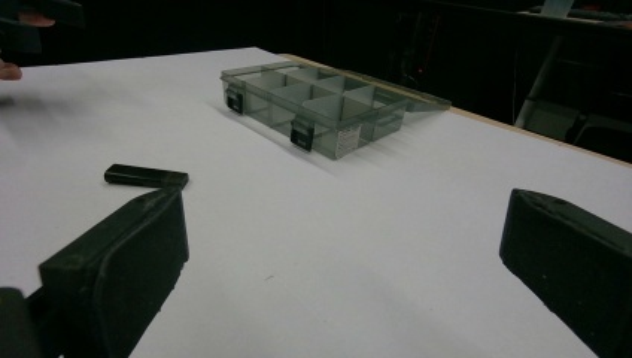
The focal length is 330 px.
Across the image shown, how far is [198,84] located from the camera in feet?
1.562

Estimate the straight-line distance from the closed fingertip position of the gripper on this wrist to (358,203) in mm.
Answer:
148

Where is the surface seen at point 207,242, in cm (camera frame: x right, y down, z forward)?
(-6.9, 4.1, 20.9)

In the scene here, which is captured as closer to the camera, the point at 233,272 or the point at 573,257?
the point at 573,257

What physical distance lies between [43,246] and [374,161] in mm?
261

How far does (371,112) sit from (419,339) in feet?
0.715

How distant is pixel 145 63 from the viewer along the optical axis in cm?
54.6

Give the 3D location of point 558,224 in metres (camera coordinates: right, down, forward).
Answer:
(0.053, 0.010, 0.071)

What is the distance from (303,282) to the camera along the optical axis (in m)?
0.188

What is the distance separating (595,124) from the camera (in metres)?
1.101

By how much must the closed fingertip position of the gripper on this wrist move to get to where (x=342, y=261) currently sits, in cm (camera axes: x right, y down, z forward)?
(0.8, 4.6, 9.2)

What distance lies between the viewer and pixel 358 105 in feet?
1.129

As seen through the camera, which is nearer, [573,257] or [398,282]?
[573,257]

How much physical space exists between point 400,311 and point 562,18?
1.225 meters

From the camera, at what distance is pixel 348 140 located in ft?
1.028

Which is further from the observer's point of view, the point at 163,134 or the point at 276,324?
the point at 163,134

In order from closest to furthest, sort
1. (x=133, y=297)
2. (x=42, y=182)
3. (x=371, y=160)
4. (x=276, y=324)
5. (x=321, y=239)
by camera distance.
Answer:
(x=133, y=297) → (x=276, y=324) → (x=321, y=239) → (x=42, y=182) → (x=371, y=160)

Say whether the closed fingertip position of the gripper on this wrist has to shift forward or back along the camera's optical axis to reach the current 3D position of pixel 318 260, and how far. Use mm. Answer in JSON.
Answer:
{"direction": "forward", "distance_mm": 91}

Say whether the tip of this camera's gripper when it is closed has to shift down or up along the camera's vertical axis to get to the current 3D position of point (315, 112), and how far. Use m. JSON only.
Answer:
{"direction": "up", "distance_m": 0.068}

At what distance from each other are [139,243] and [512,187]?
0.320 metres

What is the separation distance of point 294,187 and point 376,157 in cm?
10.1

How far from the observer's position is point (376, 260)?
20.7 centimetres

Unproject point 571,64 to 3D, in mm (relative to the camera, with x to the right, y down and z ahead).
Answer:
(1017, -451, 1276)

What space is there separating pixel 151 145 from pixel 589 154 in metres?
0.484

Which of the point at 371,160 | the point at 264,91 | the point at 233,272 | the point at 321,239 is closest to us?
the point at 233,272

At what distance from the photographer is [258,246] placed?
20.9 cm

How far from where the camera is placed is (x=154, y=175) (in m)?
0.253
